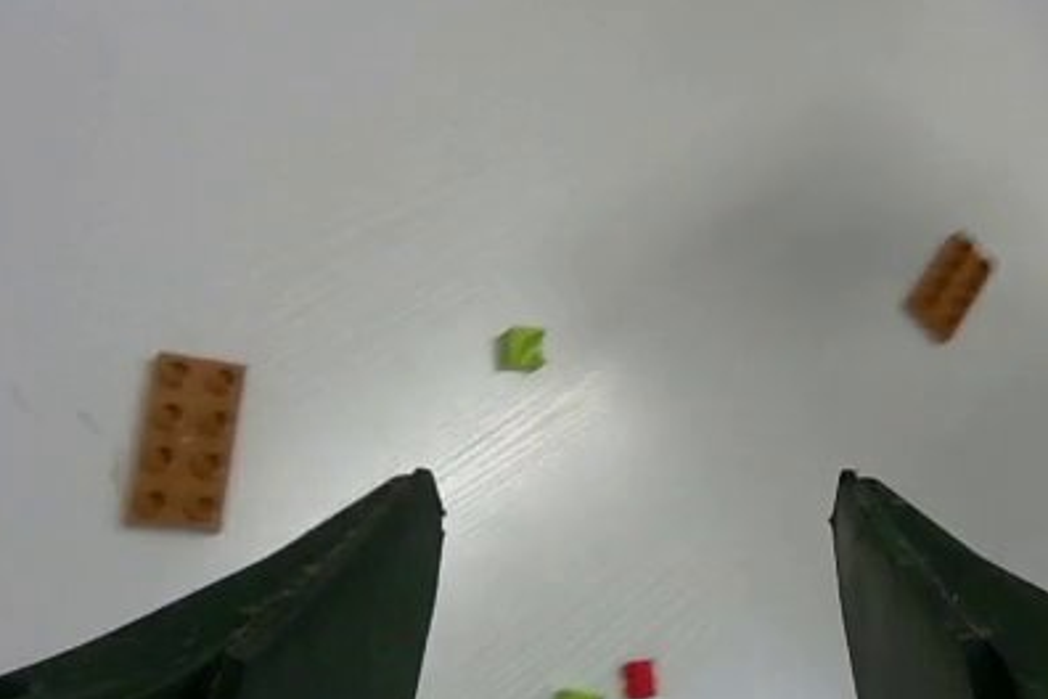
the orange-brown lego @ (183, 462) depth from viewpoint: 0.378 metres
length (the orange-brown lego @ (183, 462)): 0.063 metres
